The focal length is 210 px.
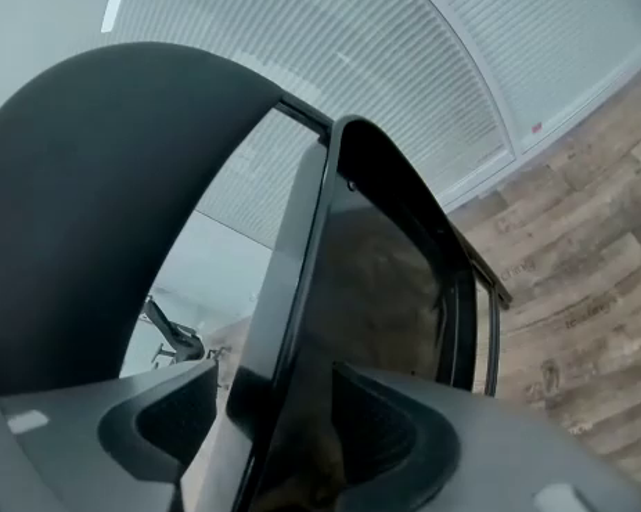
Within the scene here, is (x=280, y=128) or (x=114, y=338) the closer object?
(x=114, y=338)

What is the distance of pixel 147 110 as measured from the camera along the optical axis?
10.1 centimetres

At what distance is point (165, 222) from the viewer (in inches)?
4.32

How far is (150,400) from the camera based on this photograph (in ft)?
0.123

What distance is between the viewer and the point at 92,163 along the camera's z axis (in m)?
0.078

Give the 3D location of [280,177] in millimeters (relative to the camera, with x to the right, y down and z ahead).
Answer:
(-155, -319, 811)

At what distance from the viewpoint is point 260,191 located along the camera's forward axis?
85.7 centimetres

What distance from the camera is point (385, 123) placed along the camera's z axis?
650 mm

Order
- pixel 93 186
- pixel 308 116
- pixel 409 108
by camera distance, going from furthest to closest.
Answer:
pixel 409 108
pixel 308 116
pixel 93 186

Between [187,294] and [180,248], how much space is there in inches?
28.79

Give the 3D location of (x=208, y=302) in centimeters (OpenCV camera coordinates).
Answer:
(-104.8, 44.3, 175.6)

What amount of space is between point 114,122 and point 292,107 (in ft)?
0.505

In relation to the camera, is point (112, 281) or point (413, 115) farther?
point (413, 115)

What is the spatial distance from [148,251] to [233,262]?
124.3cm

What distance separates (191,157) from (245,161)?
0.720 m

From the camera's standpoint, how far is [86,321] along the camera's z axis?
71 millimetres

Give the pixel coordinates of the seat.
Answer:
(280, 313)

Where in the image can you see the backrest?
[83,216]

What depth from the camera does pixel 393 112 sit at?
620 millimetres
